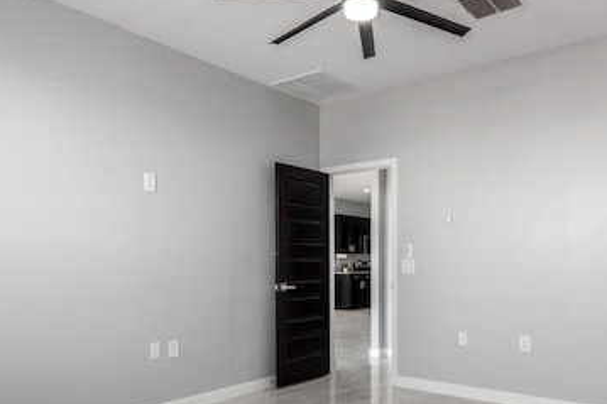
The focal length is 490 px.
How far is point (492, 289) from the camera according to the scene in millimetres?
4000

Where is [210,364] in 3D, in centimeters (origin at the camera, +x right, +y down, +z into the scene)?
(-78, 138, 408)

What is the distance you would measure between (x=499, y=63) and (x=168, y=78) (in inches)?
107

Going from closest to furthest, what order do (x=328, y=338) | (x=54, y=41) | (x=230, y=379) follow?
(x=54, y=41), (x=230, y=379), (x=328, y=338)

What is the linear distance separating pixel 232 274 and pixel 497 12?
9.47ft

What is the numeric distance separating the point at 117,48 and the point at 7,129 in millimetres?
1011

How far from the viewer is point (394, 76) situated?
455 cm

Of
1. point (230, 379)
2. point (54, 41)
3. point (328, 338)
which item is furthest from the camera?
point (328, 338)

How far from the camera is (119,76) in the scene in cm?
376

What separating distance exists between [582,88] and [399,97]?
161 cm

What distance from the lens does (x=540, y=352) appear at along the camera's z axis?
3.68m

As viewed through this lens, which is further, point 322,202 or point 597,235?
point 322,202

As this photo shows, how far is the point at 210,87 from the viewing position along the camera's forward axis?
14.3 feet

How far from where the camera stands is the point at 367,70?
438 centimetres

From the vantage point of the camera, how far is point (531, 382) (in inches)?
145

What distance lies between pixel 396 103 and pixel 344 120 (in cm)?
63

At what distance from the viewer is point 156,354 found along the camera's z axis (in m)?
3.72

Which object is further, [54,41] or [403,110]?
[403,110]

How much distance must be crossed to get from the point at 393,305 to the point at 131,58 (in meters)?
3.08

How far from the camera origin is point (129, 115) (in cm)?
378

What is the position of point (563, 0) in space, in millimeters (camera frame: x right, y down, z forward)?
(1662, -1263, 3184)

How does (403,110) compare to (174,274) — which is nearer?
(174,274)

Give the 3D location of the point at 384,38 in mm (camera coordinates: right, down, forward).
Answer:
(611, -1189, 3744)
